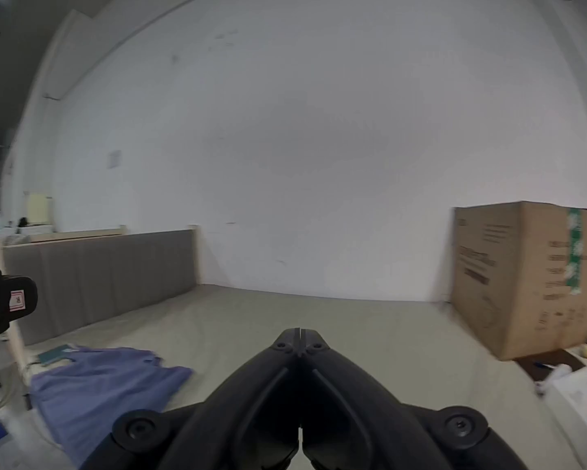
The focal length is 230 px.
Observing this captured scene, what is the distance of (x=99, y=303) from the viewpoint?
2.435 feet

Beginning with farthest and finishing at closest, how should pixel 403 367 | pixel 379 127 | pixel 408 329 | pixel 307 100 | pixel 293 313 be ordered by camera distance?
pixel 307 100 > pixel 379 127 > pixel 293 313 > pixel 408 329 > pixel 403 367

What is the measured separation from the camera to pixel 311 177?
48.57 inches

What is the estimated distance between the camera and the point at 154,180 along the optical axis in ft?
5.157

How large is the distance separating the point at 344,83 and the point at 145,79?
1868mm

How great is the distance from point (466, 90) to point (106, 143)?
3079 mm

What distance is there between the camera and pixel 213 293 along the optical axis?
126.1cm

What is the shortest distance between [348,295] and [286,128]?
1.005 meters

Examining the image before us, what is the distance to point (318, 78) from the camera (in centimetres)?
117.4

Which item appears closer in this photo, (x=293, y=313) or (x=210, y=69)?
(x=293, y=313)

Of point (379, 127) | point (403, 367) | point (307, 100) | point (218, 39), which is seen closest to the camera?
point (403, 367)

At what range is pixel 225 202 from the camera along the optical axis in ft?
4.571

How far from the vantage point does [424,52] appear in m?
0.967

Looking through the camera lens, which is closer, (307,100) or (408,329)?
(408,329)

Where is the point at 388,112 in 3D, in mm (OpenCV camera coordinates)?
(515, -668, 1084)

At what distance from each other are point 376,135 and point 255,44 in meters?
1.094

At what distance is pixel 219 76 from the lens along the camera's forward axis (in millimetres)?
1356

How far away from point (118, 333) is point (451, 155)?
68.57 inches

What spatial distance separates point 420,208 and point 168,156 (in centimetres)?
171.3

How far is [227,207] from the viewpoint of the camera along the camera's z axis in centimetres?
139.2

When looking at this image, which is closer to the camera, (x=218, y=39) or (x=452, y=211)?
(x=452, y=211)

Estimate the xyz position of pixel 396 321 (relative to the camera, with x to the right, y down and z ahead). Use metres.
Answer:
(0.432, 0.363, 0.872)

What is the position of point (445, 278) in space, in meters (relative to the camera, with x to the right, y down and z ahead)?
(0.807, 0.234, 1.054)
